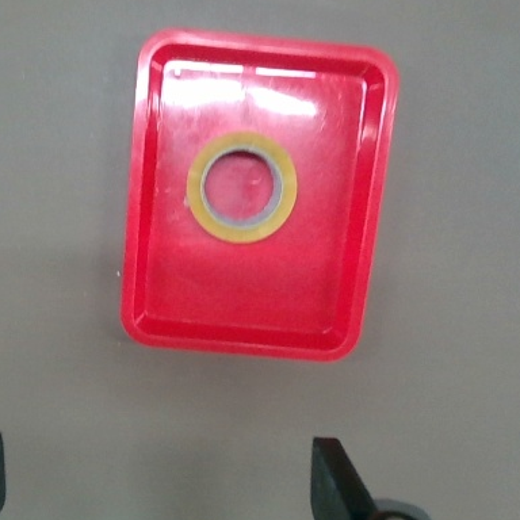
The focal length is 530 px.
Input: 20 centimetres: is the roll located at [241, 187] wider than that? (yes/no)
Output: No
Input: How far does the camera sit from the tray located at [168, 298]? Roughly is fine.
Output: 60 centimetres
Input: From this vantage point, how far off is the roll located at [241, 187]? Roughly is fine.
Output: 58 centimetres
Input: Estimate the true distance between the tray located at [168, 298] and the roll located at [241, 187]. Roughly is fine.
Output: 15 centimetres
